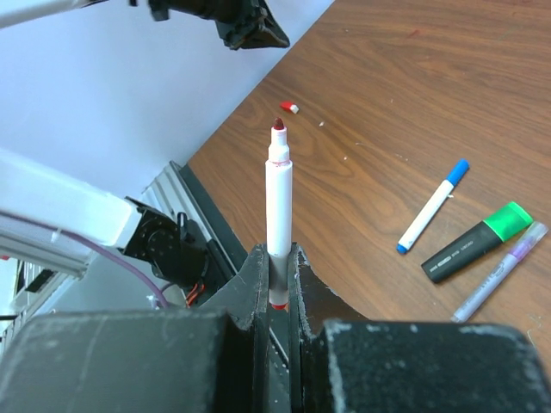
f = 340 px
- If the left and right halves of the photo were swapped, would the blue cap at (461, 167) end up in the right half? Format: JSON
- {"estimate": "no"}
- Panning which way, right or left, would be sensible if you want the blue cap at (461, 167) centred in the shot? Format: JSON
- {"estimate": "right"}
